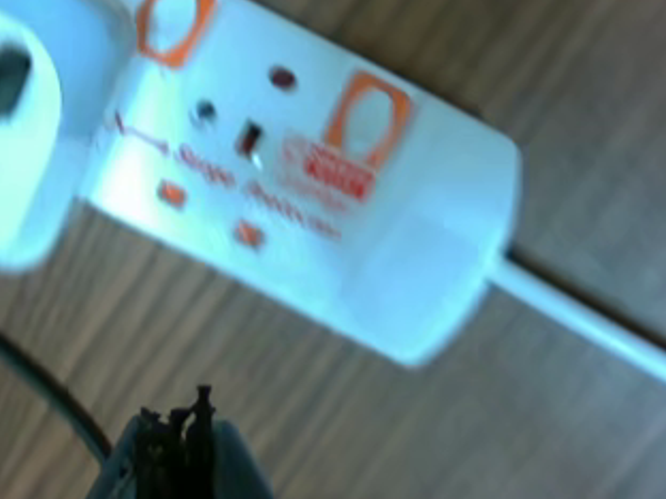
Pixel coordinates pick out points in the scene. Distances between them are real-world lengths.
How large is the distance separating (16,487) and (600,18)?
0.236 m

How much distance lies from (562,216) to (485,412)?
0.219 feet

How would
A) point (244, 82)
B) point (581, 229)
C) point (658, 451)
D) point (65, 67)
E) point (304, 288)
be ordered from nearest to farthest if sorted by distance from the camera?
1. point (65, 67)
2. point (244, 82)
3. point (304, 288)
4. point (581, 229)
5. point (658, 451)

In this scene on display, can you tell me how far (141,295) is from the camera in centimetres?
21.3

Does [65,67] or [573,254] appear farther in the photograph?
[573,254]

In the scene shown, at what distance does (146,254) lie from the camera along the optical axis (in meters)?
0.209

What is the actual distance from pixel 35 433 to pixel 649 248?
0.659ft

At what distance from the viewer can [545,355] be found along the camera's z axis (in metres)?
0.228

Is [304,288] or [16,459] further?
[16,459]

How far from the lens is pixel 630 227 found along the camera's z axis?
0.703 ft

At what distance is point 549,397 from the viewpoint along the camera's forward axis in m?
0.233

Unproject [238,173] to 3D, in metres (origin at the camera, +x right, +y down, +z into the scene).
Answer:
(-0.025, -0.019, 0.175)

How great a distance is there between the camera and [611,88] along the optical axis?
200 millimetres

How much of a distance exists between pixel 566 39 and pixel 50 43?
135 mm

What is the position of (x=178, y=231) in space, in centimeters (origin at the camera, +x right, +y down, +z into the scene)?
(-4.2, -0.5, 18.1)

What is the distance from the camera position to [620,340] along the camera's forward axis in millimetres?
215

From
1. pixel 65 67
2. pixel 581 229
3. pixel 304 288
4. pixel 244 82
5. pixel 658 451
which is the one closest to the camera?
pixel 65 67

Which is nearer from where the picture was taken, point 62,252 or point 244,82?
point 244,82

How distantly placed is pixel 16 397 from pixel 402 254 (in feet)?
0.455

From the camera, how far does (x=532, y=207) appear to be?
210mm

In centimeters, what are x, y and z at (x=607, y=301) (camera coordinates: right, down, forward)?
(7.8, 1.5, 22.2)

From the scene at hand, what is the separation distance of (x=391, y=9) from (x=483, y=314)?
94mm

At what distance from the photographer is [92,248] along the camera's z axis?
8.15 inches
